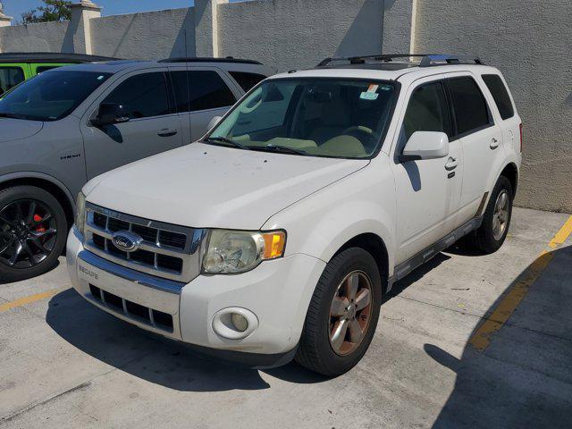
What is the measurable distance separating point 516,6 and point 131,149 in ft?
16.8

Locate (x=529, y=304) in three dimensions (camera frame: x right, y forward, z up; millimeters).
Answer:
(2002, 4766, -738)

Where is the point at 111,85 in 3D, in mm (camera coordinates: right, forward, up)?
(-1725, 5723, 1275)

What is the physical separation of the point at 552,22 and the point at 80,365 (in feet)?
21.7

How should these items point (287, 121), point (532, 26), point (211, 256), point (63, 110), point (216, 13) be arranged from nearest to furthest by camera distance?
point (211, 256)
point (287, 121)
point (63, 110)
point (532, 26)
point (216, 13)

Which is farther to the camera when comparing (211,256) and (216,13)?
(216,13)

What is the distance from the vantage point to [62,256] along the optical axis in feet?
18.7

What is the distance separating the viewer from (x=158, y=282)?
3.15 meters

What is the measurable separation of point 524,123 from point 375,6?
277 centimetres

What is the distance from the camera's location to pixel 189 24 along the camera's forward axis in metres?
11.1

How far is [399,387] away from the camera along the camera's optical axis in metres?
3.53

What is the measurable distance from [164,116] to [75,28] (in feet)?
27.9

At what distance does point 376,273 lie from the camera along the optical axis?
12.3 feet

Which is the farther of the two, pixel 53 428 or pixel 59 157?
pixel 59 157

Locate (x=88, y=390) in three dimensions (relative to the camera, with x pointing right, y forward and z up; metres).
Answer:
(-1.18, 3.47, -1.05)

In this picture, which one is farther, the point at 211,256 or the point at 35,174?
the point at 35,174

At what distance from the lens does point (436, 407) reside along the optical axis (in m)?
3.32

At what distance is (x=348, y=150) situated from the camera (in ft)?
13.2

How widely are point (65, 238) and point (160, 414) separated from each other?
2598 mm

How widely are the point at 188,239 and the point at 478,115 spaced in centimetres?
332

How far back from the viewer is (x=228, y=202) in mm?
3195

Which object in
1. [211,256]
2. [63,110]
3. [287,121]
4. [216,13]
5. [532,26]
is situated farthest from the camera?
[216,13]

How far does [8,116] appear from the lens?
5.52m
